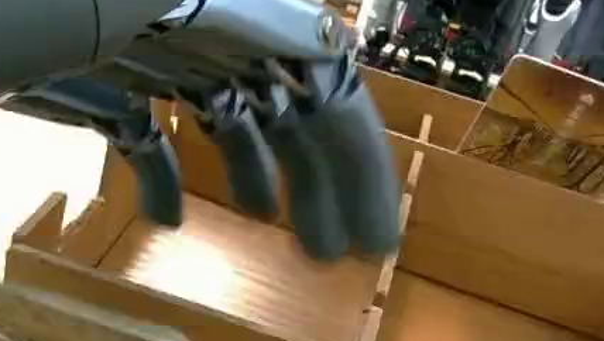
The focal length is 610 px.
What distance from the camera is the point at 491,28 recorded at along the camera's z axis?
6.428ft

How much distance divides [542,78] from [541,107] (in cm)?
1.2

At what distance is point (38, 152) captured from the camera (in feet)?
1.411

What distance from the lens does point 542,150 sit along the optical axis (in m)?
0.208

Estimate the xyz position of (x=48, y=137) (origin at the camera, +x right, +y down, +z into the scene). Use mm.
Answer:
(-197, -26, 467)

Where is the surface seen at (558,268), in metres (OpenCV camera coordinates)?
(0.094, 0.036, 0.221)

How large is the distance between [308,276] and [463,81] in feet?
6.221

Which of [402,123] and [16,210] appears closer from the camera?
[402,123]

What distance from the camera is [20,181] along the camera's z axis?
0.376m

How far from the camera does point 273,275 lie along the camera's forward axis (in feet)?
0.729

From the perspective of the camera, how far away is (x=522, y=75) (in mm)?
189

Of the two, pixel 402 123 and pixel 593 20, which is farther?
pixel 593 20

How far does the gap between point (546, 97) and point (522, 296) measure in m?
0.079

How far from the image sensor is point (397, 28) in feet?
6.838

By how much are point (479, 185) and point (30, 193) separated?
0.269 meters

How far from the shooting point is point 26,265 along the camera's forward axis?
15.7 centimetres

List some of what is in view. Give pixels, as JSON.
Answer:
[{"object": "tilted card", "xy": [67, 330]}]

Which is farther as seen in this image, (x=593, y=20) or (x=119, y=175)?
(x=593, y=20)
